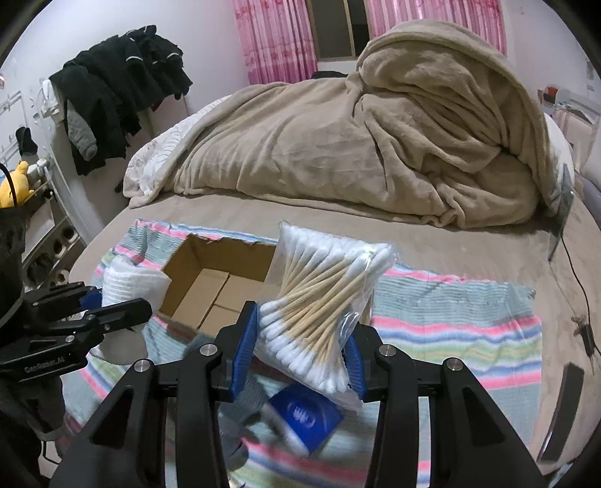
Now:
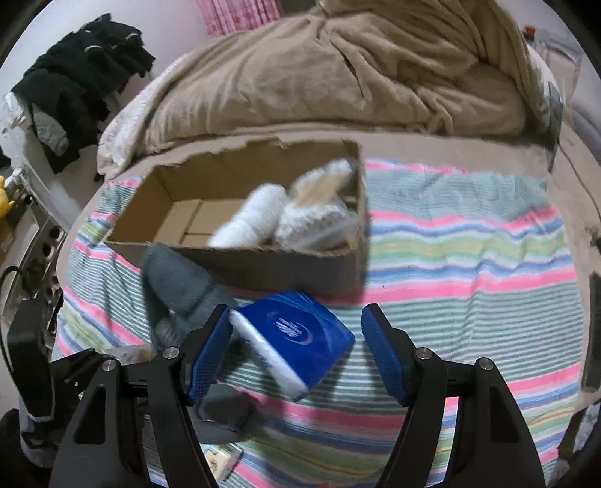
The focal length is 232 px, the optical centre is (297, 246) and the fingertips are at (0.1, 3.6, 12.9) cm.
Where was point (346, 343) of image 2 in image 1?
[336, 421]
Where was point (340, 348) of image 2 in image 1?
[332, 426]
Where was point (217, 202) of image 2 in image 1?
[244, 279]
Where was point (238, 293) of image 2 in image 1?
[262, 373]
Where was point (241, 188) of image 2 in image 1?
[268, 275]
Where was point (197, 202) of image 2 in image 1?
[225, 276]
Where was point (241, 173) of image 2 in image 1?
[270, 262]
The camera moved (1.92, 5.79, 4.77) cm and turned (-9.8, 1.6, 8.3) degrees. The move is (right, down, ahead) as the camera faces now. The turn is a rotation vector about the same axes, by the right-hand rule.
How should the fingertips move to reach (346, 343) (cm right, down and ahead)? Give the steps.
Same point in image 1: (336, 421)
Lens distortion: too large to triangulate
Depth ≈ 13.6 cm
Right of the camera ≈ 3.1 cm
Down from the camera ≈ 6.2 cm
Offset = (right, down, depth) - fingertips = (3.1, 6.2, 13.6) - (0.1, 3.6, 12.9) = (3.0, 2.6, 0.7) cm
Would the fingertips close on that exact spot? no
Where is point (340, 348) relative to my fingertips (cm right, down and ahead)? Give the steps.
Same point in image 1: (332, 426)
Lens distortion: too large to triangulate
Depth ≈ 12.8 cm
Right of the camera ≈ 2.6 cm
Down from the camera ≈ 6.2 cm
Offset = (right, down, depth) - fingertips = (2.6, 6.2, 12.8) - (0.1, 3.6, 12.9) = (2.5, 2.6, -0.1) cm
Would the fingertips close on that exact spot? no
